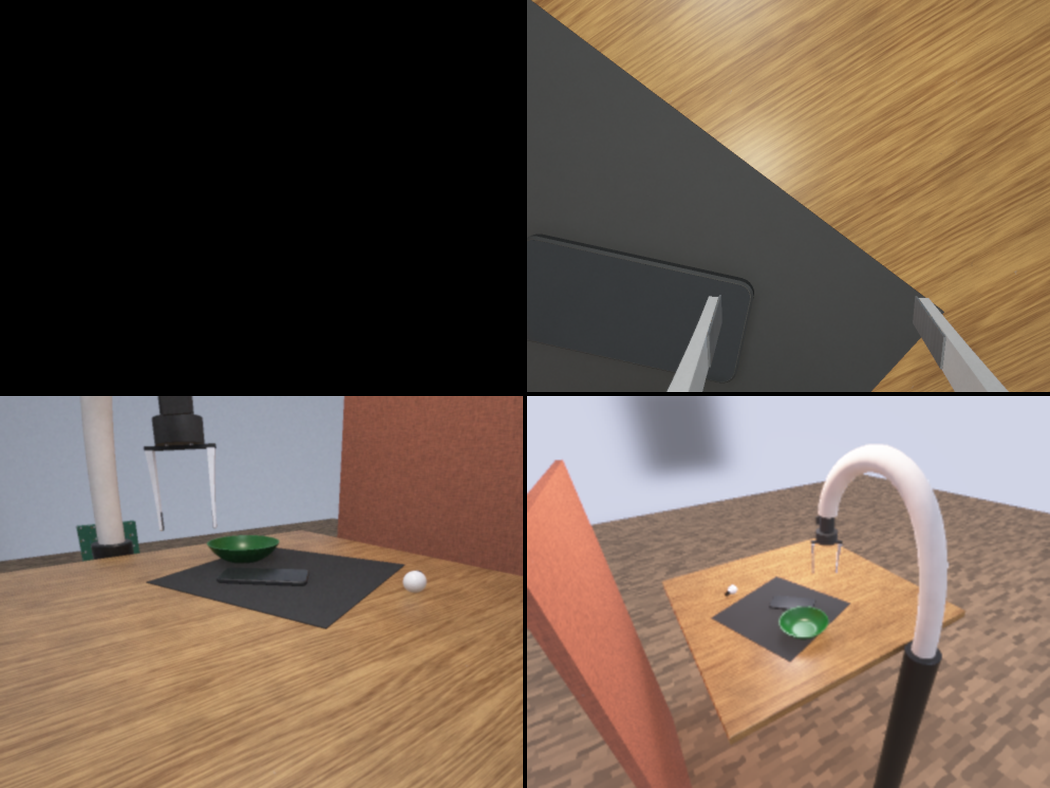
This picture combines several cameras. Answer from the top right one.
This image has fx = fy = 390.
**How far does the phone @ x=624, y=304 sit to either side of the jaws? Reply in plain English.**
The lateral offset of the phone @ x=624, y=304 from the gripper fingertips is 111 millimeters to the left.

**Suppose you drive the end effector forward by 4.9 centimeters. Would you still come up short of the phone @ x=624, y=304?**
yes

